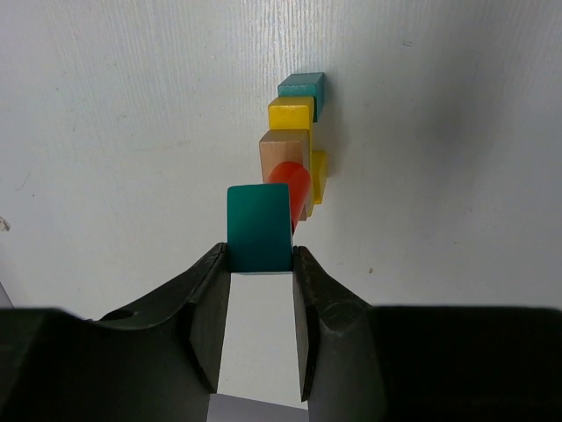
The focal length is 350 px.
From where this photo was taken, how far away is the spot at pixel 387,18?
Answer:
9.2 inches.
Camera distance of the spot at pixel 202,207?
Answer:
13.5 inches.
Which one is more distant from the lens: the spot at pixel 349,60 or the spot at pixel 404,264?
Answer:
The spot at pixel 404,264.
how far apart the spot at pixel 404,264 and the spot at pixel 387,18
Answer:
8.2 inches.
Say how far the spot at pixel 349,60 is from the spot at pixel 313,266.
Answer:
7.5 inches.
